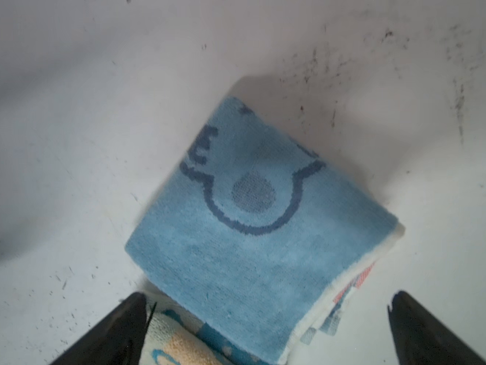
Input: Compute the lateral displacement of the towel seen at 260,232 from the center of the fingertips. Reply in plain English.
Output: That's 7mm left.
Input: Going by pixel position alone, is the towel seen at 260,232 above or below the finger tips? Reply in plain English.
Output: In the image, the towel seen at 260,232 is above the finger tips.
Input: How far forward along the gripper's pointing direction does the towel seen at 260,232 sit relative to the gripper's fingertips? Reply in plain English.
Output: Something like 61mm.
